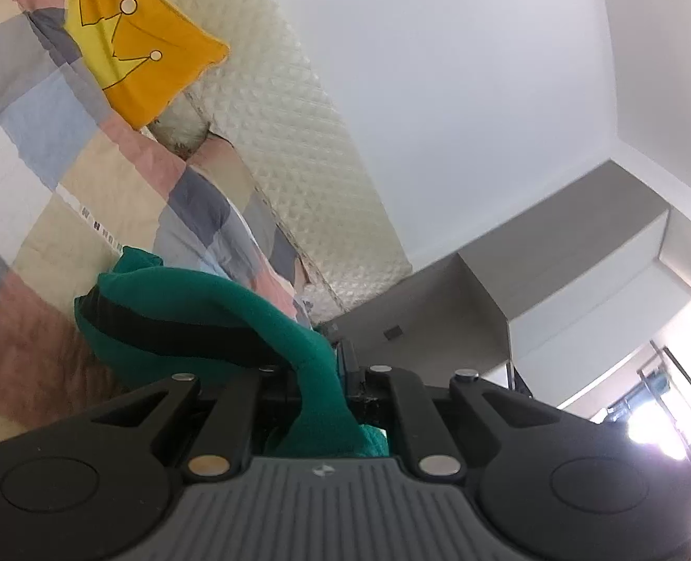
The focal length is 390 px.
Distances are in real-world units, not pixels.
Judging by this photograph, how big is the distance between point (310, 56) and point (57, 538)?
4.433 ft

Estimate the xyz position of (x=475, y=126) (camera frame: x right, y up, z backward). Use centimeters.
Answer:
(55.4, 64.1, -150.3)

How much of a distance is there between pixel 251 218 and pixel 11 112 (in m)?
0.830

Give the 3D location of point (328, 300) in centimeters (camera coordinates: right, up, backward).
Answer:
(-7.4, -9.0, -173.7)

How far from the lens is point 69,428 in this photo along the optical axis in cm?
6.2

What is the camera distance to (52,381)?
344 millimetres

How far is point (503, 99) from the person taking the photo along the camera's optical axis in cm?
144.9

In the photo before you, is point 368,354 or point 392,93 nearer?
point 392,93

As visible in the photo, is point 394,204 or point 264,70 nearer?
point 264,70

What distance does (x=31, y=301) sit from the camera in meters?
0.362

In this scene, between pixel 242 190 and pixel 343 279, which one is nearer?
pixel 242 190

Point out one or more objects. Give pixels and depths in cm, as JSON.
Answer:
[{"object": "padded headboard", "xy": [284, 129], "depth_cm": 121.3}, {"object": "quilt", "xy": [2, 150], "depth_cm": 37.3}]

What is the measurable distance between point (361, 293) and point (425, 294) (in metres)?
0.376

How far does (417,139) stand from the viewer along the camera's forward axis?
1.470 meters

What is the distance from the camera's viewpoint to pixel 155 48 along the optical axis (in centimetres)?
79.4

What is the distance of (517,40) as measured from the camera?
1.277 meters

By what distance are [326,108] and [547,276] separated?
1145mm

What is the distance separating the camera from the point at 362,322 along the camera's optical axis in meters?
1.956
